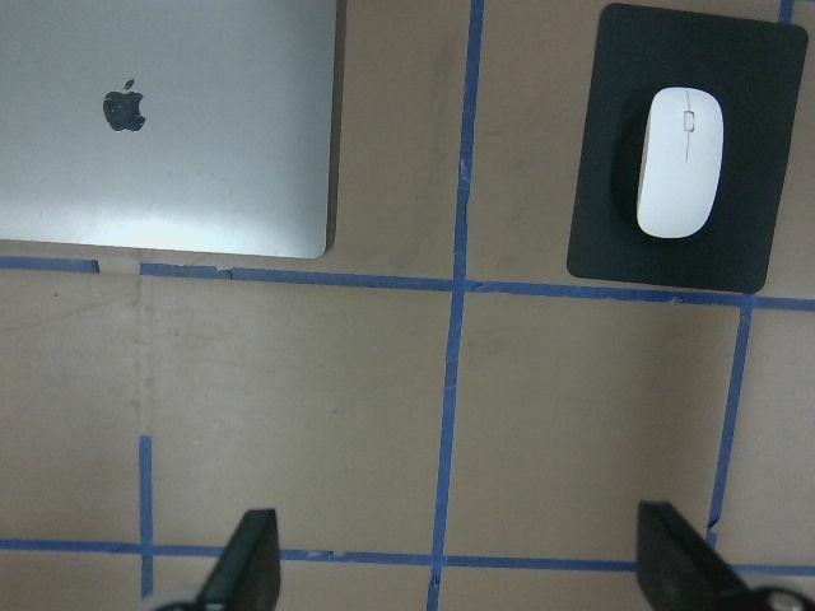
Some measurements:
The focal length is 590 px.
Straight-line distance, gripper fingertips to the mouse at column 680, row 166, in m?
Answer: It's 0.371m.
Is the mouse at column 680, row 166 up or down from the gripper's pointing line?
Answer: The gripper should go up.
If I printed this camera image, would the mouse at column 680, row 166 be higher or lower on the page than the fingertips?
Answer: In the camera image, the mouse at column 680, row 166 appears higher than the fingertips.
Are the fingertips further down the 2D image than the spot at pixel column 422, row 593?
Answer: No.
